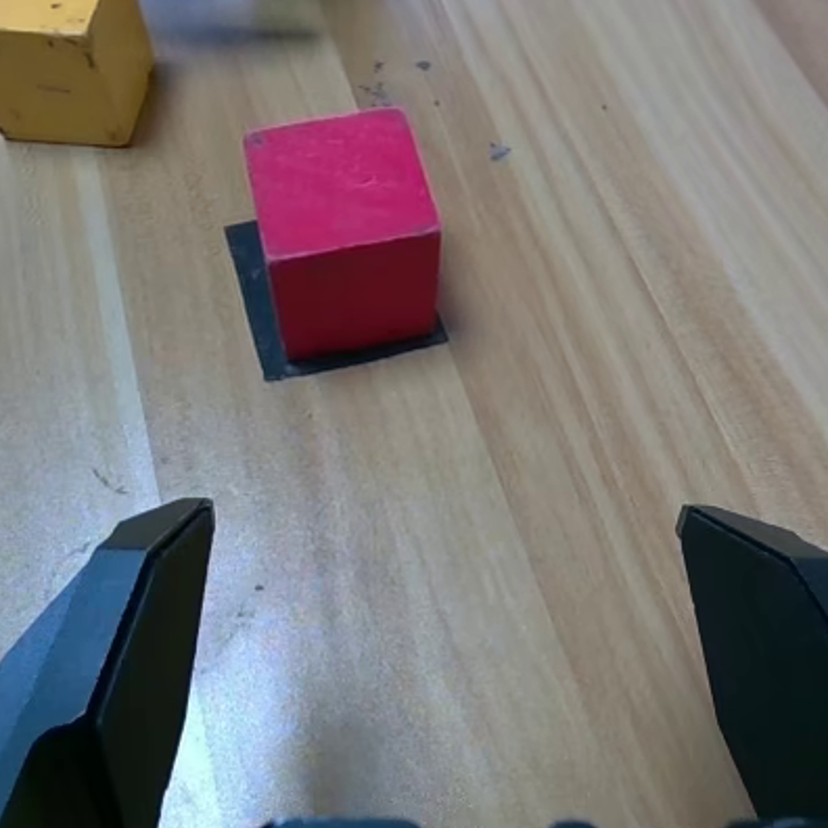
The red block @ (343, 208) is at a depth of 19.0 cm.
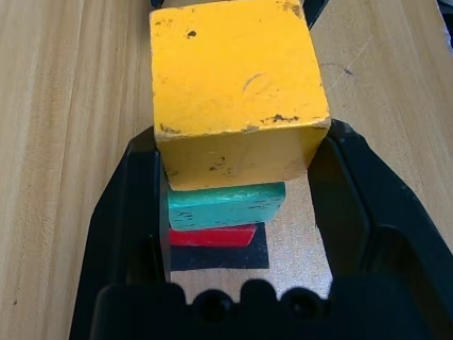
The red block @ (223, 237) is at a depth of 18.5 cm.
